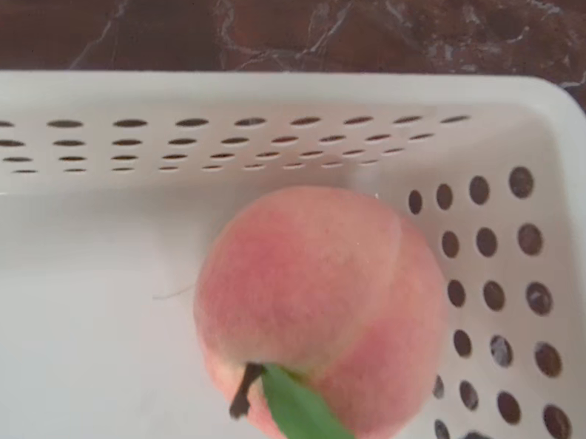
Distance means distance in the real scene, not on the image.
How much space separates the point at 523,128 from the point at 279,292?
0.079m

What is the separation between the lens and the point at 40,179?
0.147m

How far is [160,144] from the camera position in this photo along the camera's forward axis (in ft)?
0.430

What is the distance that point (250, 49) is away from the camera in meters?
0.195

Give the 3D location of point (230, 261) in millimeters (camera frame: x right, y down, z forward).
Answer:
(-18, 10, 140)

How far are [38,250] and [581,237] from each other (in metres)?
0.158

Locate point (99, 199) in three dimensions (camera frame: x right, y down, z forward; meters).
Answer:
(-0.067, -0.007, 0.165)

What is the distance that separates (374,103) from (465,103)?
2.5cm

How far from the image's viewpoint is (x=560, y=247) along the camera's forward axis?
0.144m

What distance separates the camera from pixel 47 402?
156 mm

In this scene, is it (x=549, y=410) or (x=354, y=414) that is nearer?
(x=354, y=414)

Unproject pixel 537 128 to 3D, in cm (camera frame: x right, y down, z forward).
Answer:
(6.3, -2.3, 14.2)

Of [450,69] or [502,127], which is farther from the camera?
[450,69]

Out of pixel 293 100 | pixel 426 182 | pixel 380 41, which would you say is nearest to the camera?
pixel 293 100

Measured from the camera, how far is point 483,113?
0.140 m

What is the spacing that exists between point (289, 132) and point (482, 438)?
78 mm

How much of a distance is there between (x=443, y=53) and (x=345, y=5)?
0.164ft

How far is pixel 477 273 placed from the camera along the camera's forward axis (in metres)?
0.167

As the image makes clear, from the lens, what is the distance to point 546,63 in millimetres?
253

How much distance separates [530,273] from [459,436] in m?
0.061

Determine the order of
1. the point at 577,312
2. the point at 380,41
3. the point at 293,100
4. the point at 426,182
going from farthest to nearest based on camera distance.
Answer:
the point at 380,41, the point at 426,182, the point at 577,312, the point at 293,100

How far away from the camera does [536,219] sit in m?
0.149

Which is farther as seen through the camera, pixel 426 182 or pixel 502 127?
pixel 426 182
